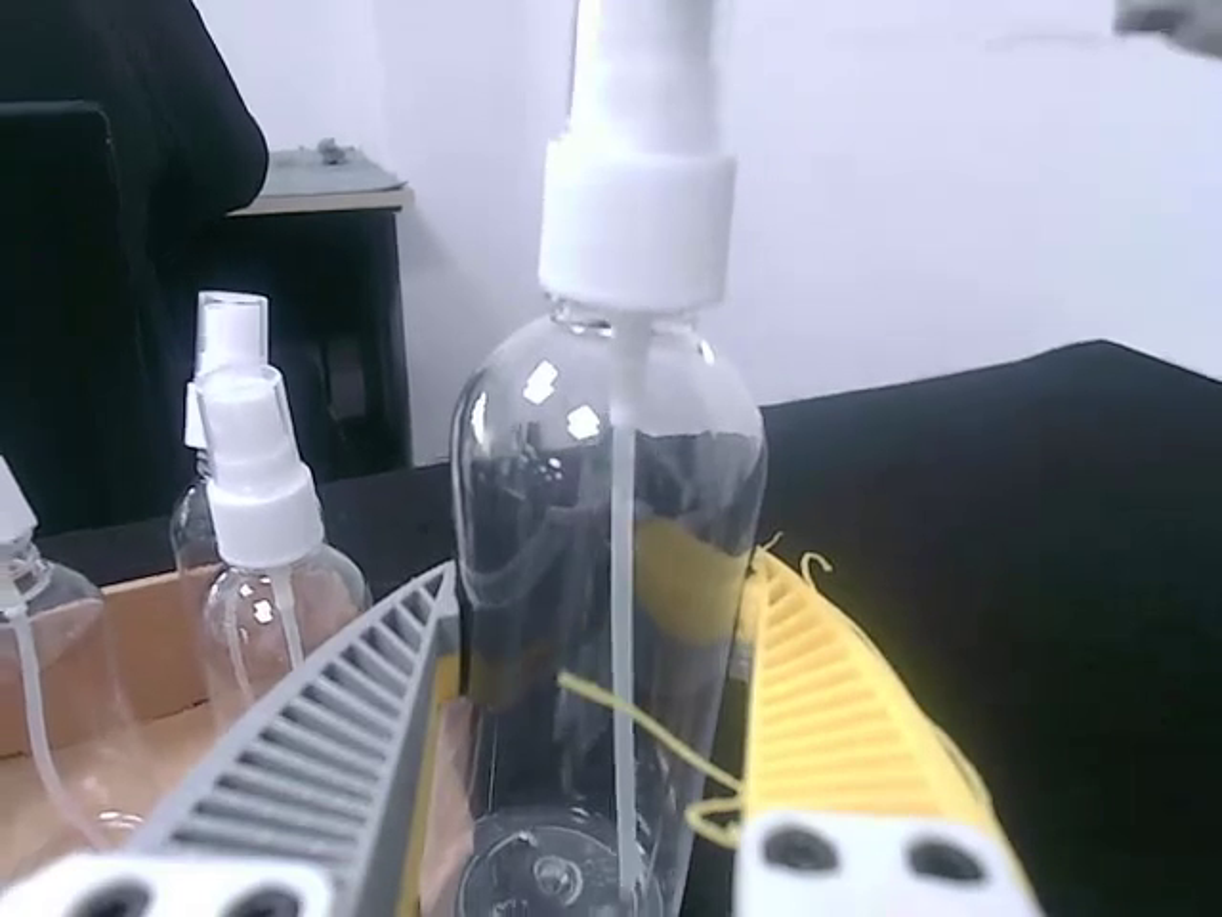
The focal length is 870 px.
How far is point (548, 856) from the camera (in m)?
0.12
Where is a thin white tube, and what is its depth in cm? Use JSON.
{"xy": [281, 577], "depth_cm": 21.4}
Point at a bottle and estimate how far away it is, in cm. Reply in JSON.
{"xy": [608, 444], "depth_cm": 10.3}
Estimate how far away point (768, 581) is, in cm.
12.2
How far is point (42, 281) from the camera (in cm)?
55.7
